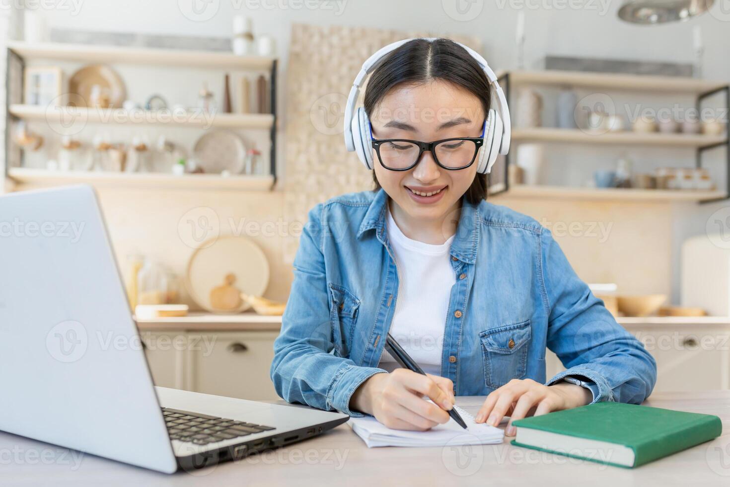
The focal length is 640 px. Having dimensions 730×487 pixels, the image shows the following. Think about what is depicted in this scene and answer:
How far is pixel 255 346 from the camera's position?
2699 mm

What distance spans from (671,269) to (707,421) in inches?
119

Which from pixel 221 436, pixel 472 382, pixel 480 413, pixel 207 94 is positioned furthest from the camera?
pixel 207 94

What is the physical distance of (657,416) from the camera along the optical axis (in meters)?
0.88

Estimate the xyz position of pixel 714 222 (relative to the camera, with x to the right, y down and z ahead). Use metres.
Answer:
(1.98, -0.12, 3.62)

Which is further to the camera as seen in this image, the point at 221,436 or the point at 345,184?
the point at 345,184

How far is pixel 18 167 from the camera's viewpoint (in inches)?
122

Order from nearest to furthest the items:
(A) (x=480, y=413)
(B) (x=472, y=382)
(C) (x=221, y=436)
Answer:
(C) (x=221, y=436) < (A) (x=480, y=413) < (B) (x=472, y=382)

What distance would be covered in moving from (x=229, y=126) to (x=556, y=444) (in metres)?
2.81

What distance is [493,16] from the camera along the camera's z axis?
3.52m

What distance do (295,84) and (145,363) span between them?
289 centimetres

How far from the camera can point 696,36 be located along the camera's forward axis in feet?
11.5

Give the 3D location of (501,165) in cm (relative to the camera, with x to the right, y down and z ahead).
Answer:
(71, -40, 331)

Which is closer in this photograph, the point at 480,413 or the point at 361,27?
the point at 480,413

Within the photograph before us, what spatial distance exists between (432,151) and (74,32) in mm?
2739

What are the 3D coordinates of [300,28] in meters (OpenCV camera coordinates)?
(-0.34, -1.13, 3.34)

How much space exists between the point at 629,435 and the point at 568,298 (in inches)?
23.6

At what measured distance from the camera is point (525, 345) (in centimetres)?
136

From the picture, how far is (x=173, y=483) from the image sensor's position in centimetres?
65

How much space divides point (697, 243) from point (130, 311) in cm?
345

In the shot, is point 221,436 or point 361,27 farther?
point 361,27

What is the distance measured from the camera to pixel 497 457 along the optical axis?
774mm

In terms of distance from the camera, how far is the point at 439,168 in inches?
47.8
